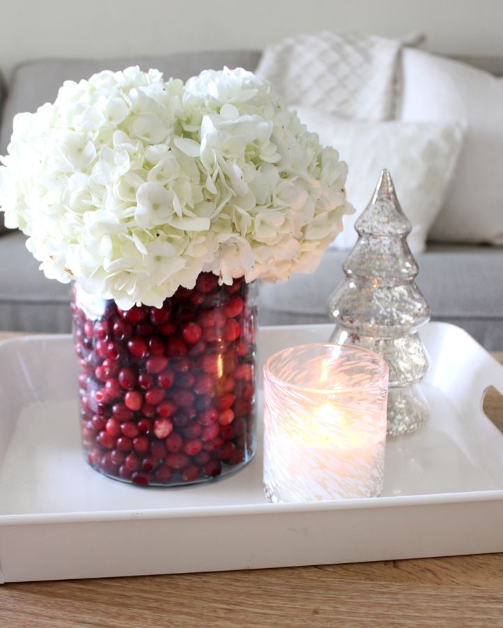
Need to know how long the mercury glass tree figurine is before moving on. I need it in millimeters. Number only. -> 240
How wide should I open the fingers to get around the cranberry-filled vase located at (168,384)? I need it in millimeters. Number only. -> 151
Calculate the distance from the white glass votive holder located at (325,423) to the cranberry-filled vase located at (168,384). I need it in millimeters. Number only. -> 130
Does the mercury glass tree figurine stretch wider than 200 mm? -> no
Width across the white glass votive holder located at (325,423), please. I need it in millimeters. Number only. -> 95
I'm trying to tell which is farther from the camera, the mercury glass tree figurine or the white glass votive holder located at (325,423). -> mercury glass tree figurine
